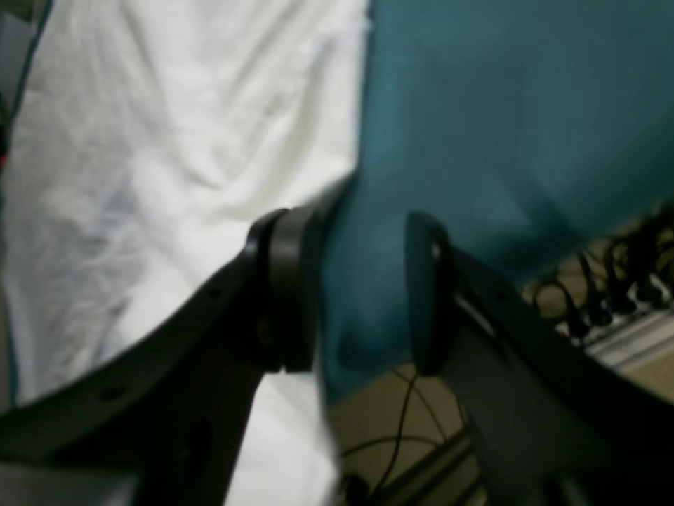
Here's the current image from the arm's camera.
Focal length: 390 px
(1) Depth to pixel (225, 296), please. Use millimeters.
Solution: Approx. 80 mm.
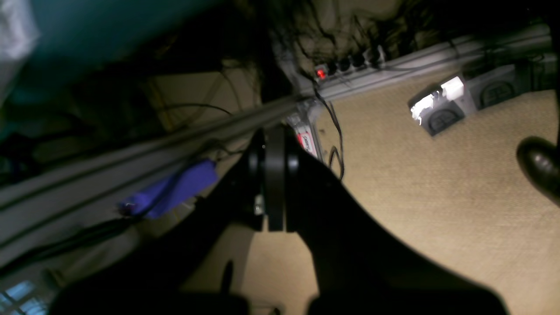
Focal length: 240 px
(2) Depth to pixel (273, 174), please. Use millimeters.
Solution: Approx. 88 mm.
